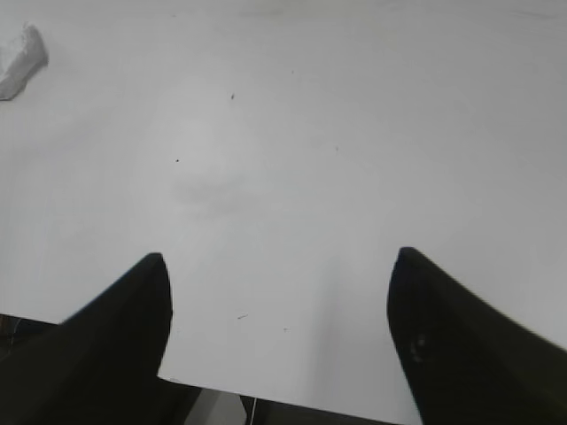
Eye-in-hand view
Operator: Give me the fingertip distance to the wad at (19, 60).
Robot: The wad at (19, 60) is 310 millimeters away.
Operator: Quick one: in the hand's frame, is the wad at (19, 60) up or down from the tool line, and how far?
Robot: Move the gripper 31 millimeters up.
